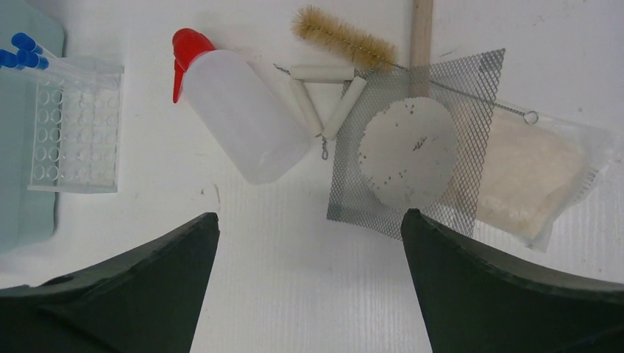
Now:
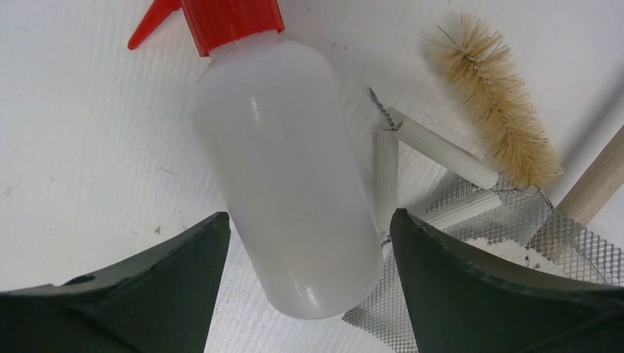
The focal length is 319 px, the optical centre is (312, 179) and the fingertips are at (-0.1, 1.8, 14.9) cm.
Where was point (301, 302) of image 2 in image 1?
[257, 167]
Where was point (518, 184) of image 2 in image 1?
[374, 67]
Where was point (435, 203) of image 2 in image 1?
[338, 105]
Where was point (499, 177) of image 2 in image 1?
[355, 67]
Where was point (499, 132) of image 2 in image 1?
[347, 49]
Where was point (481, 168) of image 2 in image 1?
[343, 69]
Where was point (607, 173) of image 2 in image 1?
[416, 29]
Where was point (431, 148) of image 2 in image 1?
[314, 74]
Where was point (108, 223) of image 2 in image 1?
[179, 198]
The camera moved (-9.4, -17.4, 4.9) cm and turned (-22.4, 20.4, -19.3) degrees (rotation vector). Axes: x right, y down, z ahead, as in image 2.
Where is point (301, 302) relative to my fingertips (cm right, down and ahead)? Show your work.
Match in image 1: (257, 167)
Lens distortion: small
Without the rotation = (257, 167) rotated by (22.4, -20.4, 19.3) degrees = (146, -24)
Shift in y = -24 - 302 = -326 px
Pixels from centre = -24 - 179 = -203 px
Depth = (focal length × move down - pixels from centre × move ahead) / shift = (319 × (-17.4) - (-203) × 4.9) / (-326) = (-5550.6 - (-994.7)) / (-326) = -4555.9 / (-326) = 14.0 cm
Right of the camera = (x - centre x) × depth / focal length = (301 - 312) × 14.0 / 319 = -0.5 cm
Down from the camera = (y - centre y) × depth / focal length = (302 - 179) × 14.0 / 319 = 5.4 cm
From the fingertips = (right, down, depth) - fingertips = (-0.5, 5.4, 14.0) - (-0.1, 1.8, 14.9) = (-0.4, 3.6, -0.9) cm
Would closing now pinch that exact spot? maybe
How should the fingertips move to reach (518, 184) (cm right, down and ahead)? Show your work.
Match in image 1: (374, 67)
Lens distortion: small
Without the rotation = (374, 67) rotated by (22.4, -20.4, 19.3) degrees = (326, -82)
Shift in y = -82 - 184 = -266 px
Pixels from centre = -82 - 179 = -261 px
Depth = (focal length × move down - pixels from centre × move ahead) / shift = (319 × (-17.4) - (-261) × 4.9) / (-266) = (-5550.6 - (-1278.9)) / (-266) = -4271.7 / (-266) = 16.1 cm
Right of the camera = (x - centre x) × depth / focal length = (518 - 312) × 16.1 / 319 = 10.4 cm
Down from the camera = (y - centre y) × depth / focal length = (184 - 179) × 16.1 / 319 = 0.3 cm
From the fingertips = (right, down, depth) - fingertips = (10.4, 0.3, 16.1) - (-0.1, 1.8, 14.9) = (10.5, -1.5, 1.2) cm
Would closing now pinch that exact spot? no
